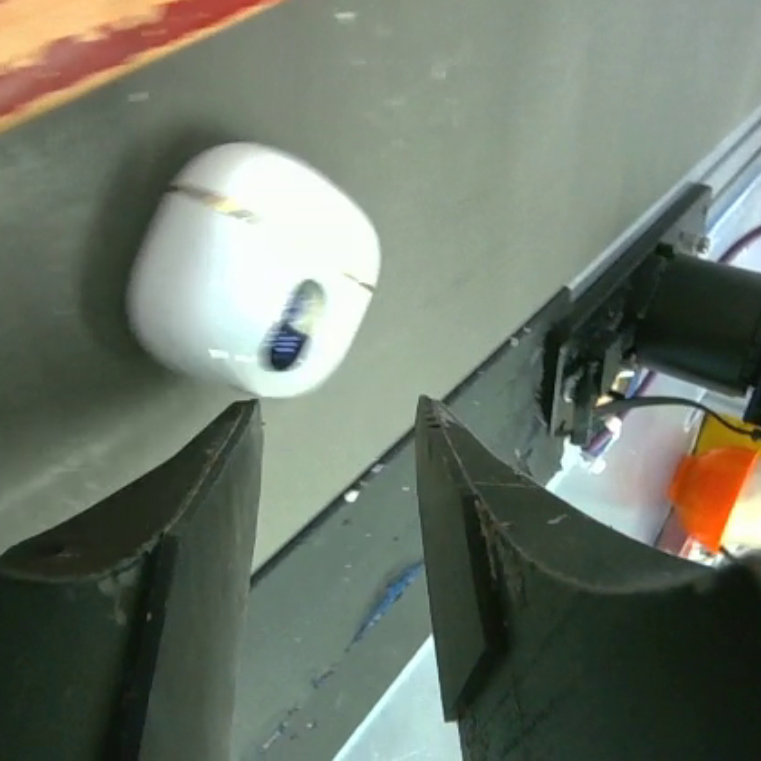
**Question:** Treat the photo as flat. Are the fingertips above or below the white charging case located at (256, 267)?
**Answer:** below

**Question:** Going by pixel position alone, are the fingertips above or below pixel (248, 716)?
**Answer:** above

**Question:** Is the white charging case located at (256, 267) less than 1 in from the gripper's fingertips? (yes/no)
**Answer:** no

